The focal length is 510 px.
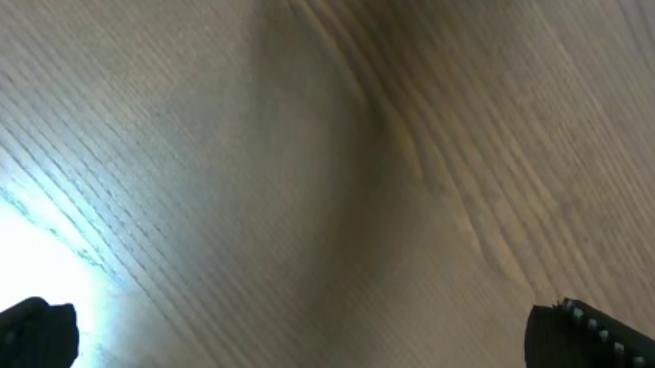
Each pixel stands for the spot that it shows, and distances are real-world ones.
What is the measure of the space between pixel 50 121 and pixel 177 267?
11.1cm

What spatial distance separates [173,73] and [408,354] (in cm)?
24.5

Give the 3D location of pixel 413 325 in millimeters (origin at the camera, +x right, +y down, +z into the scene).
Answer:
(59, 97, 358)

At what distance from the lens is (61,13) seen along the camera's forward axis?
264 millimetres

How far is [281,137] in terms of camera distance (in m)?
0.31

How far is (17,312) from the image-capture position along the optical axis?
8.2 cm

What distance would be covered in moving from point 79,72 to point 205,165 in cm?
8.8

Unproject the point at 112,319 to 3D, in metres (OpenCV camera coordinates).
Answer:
(-0.128, 0.080, 0.299)

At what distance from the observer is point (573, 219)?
38.3 centimetres

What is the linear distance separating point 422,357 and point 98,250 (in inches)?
9.00

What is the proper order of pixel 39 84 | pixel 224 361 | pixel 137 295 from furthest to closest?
pixel 224 361
pixel 137 295
pixel 39 84

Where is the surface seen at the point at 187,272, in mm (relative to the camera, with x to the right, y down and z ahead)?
(-86, 54, 307)

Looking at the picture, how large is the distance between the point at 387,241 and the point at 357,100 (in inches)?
3.78

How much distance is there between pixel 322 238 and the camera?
0.33 meters

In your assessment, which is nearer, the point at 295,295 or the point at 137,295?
the point at 137,295

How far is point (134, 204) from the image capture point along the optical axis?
29.2cm

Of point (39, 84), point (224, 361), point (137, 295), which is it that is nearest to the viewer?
point (39, 84)

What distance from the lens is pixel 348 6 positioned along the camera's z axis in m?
0.31

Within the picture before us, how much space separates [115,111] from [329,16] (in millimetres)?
140

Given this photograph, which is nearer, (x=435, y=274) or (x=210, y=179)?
(x=210, y=179)

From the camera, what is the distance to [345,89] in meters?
0.32

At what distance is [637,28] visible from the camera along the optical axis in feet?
1.22

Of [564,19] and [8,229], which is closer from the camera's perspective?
[8,229]
